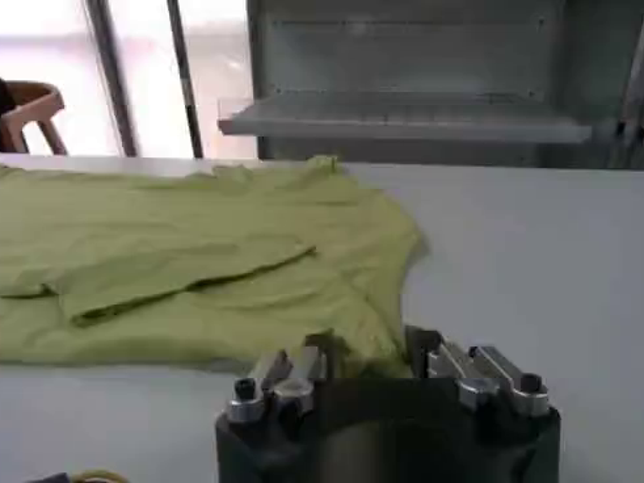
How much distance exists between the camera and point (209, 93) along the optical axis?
5.548 feet

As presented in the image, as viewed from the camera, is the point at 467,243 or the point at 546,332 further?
the point at 467,243

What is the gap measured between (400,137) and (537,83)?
0.534m

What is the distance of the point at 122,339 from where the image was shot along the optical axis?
251 mm

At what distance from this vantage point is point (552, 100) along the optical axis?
48.33 inches

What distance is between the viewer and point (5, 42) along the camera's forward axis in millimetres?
1859

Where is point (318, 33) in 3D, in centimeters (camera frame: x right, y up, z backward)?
(-0.9, 62.2, -131.7)

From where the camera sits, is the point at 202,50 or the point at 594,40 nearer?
the point at 594,40

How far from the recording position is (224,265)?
1.052 feet

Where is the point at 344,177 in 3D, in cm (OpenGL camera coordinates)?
(2.6, 7.2, -49.4)

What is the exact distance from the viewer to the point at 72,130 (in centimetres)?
196.4

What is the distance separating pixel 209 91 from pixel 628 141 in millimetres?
1397

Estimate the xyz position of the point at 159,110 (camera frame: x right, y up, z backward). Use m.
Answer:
(-0.641, 0.517, -1.800)

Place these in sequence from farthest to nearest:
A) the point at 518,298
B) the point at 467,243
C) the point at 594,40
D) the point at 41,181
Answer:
the point at 594,40 > the point at 41,181 > the point at 467,243 > the point at 518,298

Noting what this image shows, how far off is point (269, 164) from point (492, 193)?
27.7 cm

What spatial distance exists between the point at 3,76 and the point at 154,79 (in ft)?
2.277

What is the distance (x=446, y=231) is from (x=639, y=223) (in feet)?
0.573

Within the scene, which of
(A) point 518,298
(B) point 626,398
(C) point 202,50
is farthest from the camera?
(C) point 202,50

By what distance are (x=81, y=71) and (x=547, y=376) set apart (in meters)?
2.082

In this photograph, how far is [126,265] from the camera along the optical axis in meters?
0.320

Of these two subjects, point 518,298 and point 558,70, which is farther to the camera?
point 558,70

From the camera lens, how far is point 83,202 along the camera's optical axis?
0.460 m

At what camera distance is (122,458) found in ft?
0.609
